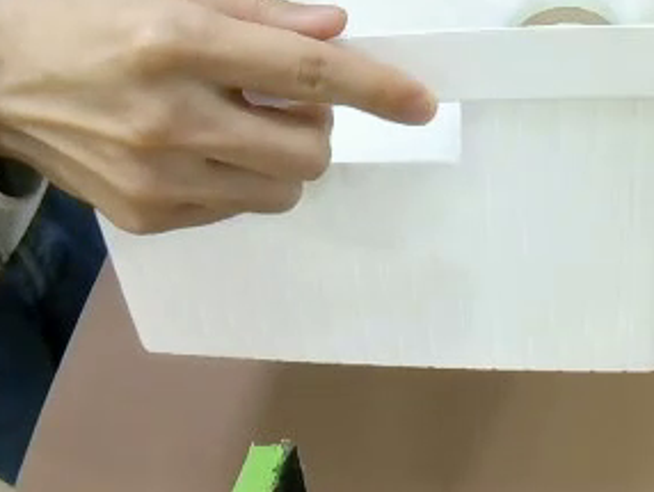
Can you tell how far the surface at (234, 65) is from the camera? I need it in millimetres. No need to be exact. 237 millimeters
How far back from the lens is the surface at (257, 177)? I need it in millimetres. No need to be exact. 269 millimeters
quick check: the surface at (458, 154) or the surface at (337, 488) closer to cam? the surface at (458, 154)
Estimate the camera's range to the surface at (158, 200). I need it in millimetres. No need to be exact. 256 millimeters
Looking at this photo, what's the depth of the surface at (172, 390)? I need it in millimetres. No need to be exact. 588 millimeters
